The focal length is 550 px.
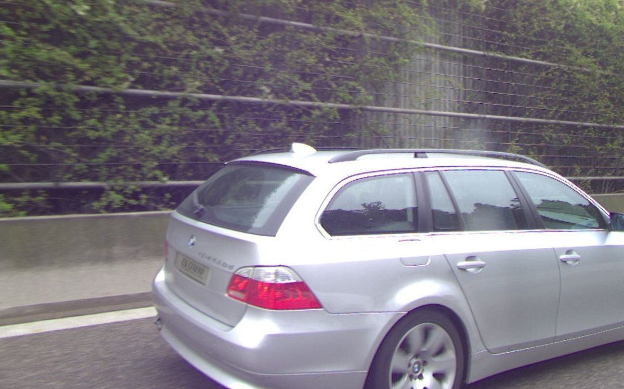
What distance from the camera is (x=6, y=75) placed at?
5.27m

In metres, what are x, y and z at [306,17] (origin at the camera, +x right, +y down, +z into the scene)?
(-0.08, -2.36, 7.50)

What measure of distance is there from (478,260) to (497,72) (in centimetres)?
726

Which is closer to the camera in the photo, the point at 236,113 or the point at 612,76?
the point at 236,113

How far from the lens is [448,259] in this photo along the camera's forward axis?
126 inches

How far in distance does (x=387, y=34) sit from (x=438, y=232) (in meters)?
5.34

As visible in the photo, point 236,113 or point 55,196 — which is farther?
point 236,113

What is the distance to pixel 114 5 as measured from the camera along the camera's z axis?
5.65 metres

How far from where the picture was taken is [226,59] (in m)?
6.61

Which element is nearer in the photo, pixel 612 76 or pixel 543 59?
pixel 543 59

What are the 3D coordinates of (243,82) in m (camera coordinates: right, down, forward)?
(-0.85, -1.35, 6.74)

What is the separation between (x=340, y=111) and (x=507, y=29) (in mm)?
3893

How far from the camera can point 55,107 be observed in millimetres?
5611

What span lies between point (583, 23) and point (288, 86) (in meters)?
6.74

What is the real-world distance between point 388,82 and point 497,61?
2.56m

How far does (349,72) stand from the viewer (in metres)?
7.77

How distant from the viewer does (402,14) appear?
7761 millimetres

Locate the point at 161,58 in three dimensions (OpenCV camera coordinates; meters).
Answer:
(-1.78, -1.54, 6.30)

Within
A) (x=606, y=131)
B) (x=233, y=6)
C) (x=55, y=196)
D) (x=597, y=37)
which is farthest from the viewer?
(x=606, y=131)

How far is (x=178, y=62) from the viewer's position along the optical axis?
20.8ft

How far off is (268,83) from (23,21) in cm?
288

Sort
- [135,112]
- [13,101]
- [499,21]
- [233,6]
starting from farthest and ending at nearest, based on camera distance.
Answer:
[499,21] → [233,6] → [135,112] → [13,101]

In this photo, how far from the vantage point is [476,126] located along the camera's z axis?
30.1ft
